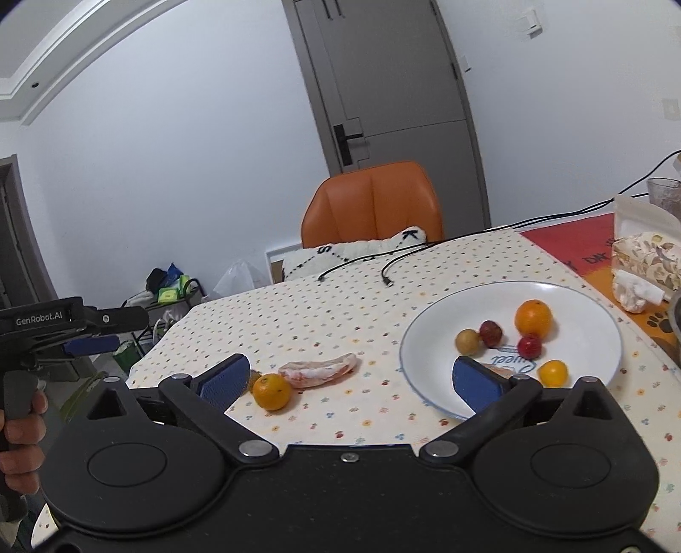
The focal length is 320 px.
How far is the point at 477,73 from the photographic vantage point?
4.196 feet

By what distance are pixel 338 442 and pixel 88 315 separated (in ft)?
0.704

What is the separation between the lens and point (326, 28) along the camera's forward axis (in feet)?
4.492

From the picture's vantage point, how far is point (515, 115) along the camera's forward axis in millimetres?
1114

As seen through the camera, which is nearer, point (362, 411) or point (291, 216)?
point (362, 411)

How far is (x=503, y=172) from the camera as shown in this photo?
56.26 inches

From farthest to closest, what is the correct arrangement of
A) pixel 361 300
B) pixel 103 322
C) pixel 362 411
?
pixel 361 300 → pixel 362 411 → pixel 103 322

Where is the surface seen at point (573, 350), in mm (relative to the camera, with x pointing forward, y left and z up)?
(237, -207, -65)

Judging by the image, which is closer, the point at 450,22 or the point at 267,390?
the point at 267,390

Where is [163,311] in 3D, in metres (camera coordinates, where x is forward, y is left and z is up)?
(1.811, 1.219, -0.199)

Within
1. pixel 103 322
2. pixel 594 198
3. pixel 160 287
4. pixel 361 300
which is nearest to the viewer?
pixel 103 322

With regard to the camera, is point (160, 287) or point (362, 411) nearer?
point (362, 411)

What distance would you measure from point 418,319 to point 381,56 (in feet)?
5.633

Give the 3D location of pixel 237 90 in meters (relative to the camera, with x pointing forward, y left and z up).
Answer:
(1.506, 0.647, 1.093)

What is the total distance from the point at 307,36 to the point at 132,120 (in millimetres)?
1231

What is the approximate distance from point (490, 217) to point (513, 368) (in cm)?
173.1

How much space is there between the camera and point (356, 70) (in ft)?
4.847

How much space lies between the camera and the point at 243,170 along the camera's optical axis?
1.687 m

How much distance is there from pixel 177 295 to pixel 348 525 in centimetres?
198.1

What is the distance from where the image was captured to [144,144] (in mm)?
1583

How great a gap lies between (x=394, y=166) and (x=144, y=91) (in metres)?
1.749

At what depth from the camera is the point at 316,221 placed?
3.395 feet

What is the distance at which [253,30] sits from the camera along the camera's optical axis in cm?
135.7
